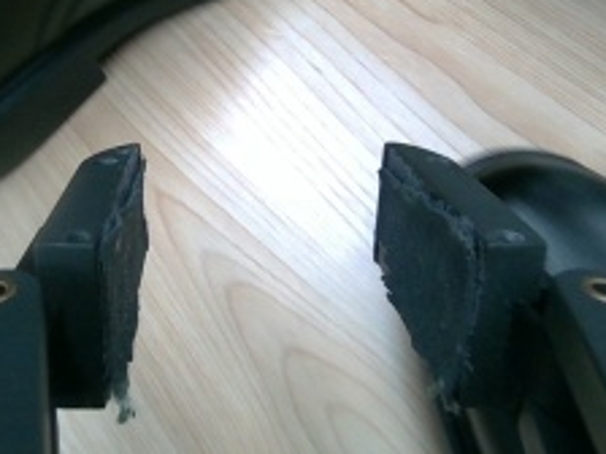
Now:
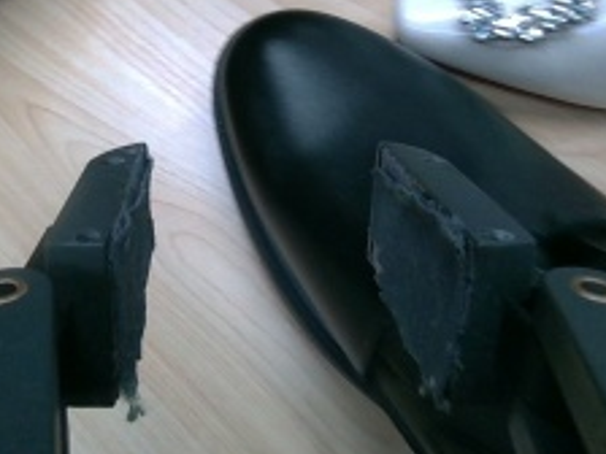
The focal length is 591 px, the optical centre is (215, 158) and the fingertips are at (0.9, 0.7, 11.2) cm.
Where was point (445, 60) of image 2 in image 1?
out of view
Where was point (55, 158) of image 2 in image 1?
[187, 270]
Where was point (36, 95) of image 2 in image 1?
[168, 182]
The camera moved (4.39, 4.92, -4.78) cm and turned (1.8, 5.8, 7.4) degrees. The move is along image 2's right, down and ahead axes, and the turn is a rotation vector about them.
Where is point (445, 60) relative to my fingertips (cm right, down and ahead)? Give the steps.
Match in image 1: out of view, so can't triangulate
Depth ≈ 22.0 cm
Right of the camera = (x - centre x) * depth / focal length = (445 - 215) * 22.0 / 591 = 8.6 cm
Down from the camera = (y - centre y) * depth / focal length = (60 - 158) * 22.0 / 591 = -3.6 cm
Offset = (right, down, depth) - fingertips = (8.6, -3.6, 22.0) - (0.9, 0.7, 11.2) = (7.7, -4.3, 10.8) cm
Between the fingers? no
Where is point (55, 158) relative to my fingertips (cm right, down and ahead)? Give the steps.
Match in image 1: (187, 270)
Lens distortion: small
With the camera's turn undone = (187, 270) rotated by (-1.8, -5.8, -7.4) degrees = (143, 297)
Parallax in y = 297 - 158 = 139 px
Pixels from centre = 297 - 158 = 139 px
Depth = (focal length * move down - pixels from centre * move ahead) / parallax = (591 * 4.92 - 139 * (-4.78)) / 139 = (2907.72 - (-664.42)) / 139 = 3572.14 / 139 = 25.7 cm
Right of the camera = (x - centre x) * depth / focal length = (55 - 215) * 25.7 / 591 = -7.0 cm
Down from the camera = (y - centre y) * depth / focal length = (158 - 158) * 25.7 / 591 = 0.0 cm
Offset = (right, down, depth) - fingertips = (-7.0, 0.0, 25.7) - (0.9, 0.7, 11.2) = (-7.9, -0.7, 14.5) cm
Between the fingers? no
